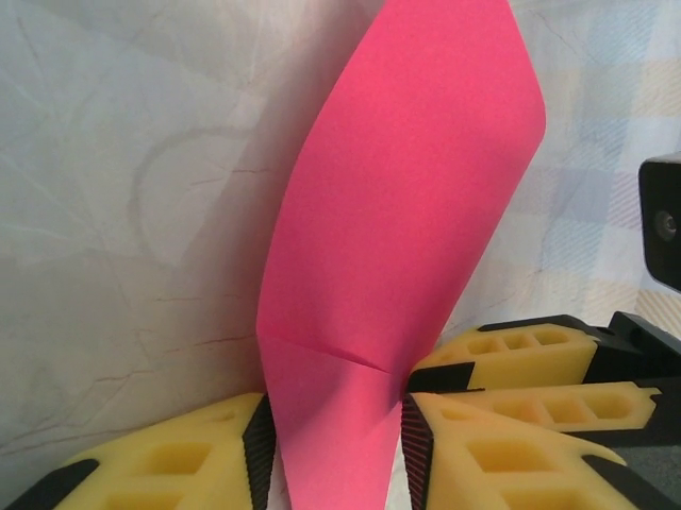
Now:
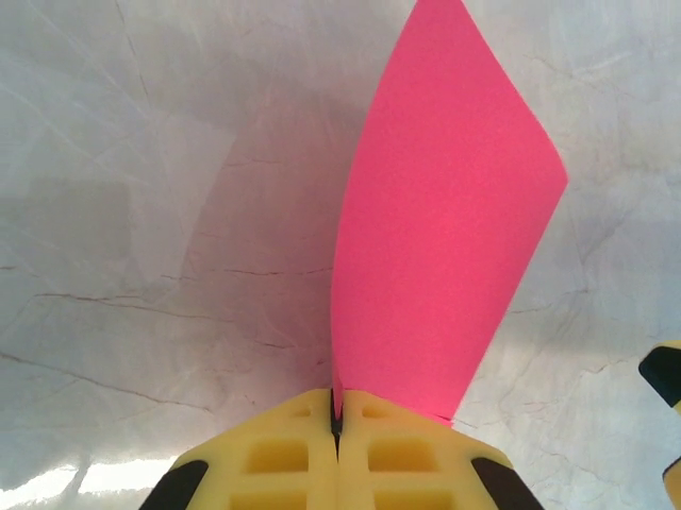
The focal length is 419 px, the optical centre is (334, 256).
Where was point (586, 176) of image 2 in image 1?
[556, 153]
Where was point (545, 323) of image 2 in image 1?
[509, 311]
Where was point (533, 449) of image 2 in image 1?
hidden
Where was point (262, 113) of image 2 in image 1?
[245, 91]
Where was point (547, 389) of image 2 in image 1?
hidden
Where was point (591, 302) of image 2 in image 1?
[542, 280]
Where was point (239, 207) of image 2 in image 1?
[214, 247]
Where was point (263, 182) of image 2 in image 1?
[247, 203]
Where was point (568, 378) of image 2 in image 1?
hidden
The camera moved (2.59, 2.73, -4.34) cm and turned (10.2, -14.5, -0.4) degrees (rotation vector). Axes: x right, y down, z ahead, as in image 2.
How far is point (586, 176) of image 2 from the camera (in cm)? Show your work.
Match in image 1: (556, 153)
Lens distortion: small
Corrected for the turn = (556, 153) rotated by (-10.2, 14.5, 0.4) degrees = (707, 220)
Shift in x = 707 - 586 = 121 px
Pixels from centre = 707 - 334 = 373 px
Depth = (focal length * move right - pixels from centre * move ahead) / shift = (419 * 2.59 - 373 * (-4.34)) / 121 = (1085.21 - (-1618.82)) / 121 = 2704.03 / 121 = 22.3 cm
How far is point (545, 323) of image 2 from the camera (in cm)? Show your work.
Match in image 1: (509, 311)
Lens distortion: small
Corrected for the turn = (509, 311) rotated by (-10.2, 14.5, 0.4) degrees = (663, 408)
Shift in x = 663 - 545 = 118 px
Pixels from centre = 663 - 334 = 329 px
Depth = (focal length * move right - pixels from centre * move ahead) / shift = (419 * 2.59 - 329 * (-4.34)) / 118 = (1085.21 - (-1427.86)) / 118 = 2513.07 / 118 = 21.3 cm
